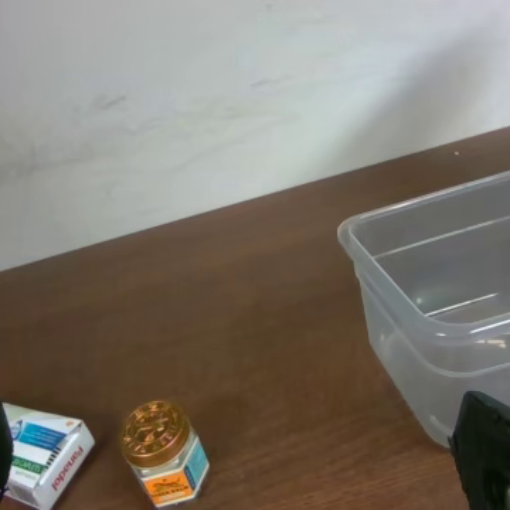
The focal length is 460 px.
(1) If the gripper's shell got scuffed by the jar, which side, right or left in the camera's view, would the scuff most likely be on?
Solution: Left
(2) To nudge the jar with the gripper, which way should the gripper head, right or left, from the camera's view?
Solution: Left
